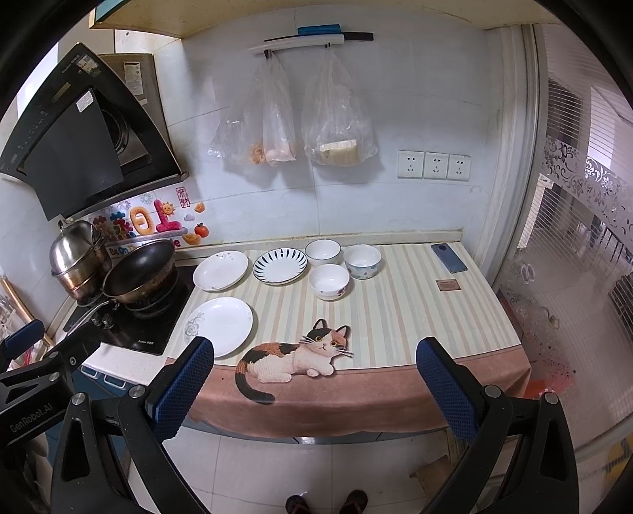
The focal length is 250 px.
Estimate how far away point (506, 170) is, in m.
0.512
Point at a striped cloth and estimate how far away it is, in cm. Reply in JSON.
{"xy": [392, 309], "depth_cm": 61.7}
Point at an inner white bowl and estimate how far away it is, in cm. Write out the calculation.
Position in the image: (361, 256)
Opposite edges: (343, 256), (381, 256)
Size in the image = 381 - 343 = 38 px
Physical size: about 11.2 cm
Distance = focal length * physical size / size in the image = 250 * 11.2 / 38 = 73.7 cm
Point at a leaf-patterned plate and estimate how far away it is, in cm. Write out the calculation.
Position in the image: (277, 266)
Opposite edges: (253, 266), (306, 266)
Size in the image = 306 - 253 = 53 px
Physical size: about 17.5 cm
Distance = focal length * physical size / size in the image = 250 * 17.5 / 53 = 82.5 cm
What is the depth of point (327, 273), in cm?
70.6
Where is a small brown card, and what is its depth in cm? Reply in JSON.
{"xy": [449, 284], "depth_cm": 66.0}
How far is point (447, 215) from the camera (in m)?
0.769
